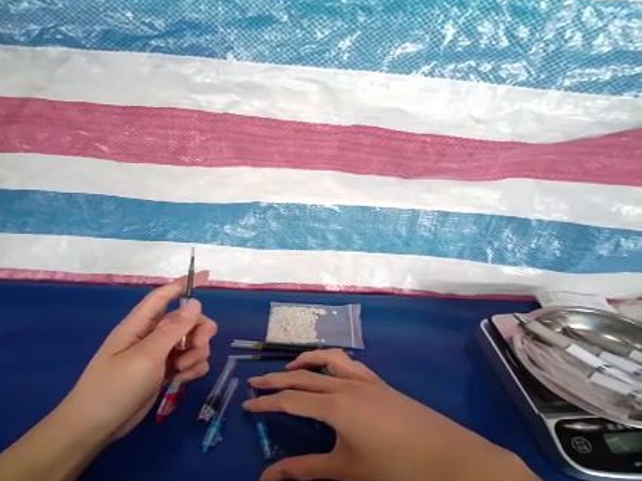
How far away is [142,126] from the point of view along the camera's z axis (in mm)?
404

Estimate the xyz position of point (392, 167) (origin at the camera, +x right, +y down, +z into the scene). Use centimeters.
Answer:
(6.4, -8.9, 44.0)

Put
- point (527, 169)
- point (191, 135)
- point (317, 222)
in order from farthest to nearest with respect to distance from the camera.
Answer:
point (317, 222) → point (527, 169) → point (191, 135)

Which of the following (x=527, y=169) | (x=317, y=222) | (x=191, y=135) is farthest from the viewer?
(x=317, y=222)

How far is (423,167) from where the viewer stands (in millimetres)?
435

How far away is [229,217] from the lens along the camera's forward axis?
0.494 meters

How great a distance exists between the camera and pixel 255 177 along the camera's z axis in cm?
46.0

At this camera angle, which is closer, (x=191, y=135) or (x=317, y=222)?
(x=191, y=135)

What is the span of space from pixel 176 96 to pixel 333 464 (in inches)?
15.72

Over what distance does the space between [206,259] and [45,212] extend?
0.626 feet

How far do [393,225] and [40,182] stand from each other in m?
0.378

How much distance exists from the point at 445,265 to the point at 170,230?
31.6 centimetres

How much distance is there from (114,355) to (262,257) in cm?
24.5

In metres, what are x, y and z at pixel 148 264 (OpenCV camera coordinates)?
(-0.202, 0.036, 0.517)

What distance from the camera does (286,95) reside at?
1.223 ft

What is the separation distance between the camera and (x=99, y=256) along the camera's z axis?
515mm

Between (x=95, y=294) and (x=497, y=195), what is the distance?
0.469 meters

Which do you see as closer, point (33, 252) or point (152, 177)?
point (152, 177)

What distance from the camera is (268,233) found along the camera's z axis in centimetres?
50.3

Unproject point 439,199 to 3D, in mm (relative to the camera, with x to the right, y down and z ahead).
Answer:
(119, -55, 488)

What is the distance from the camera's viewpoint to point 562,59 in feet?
1.181

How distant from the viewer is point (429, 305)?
573 millimetres
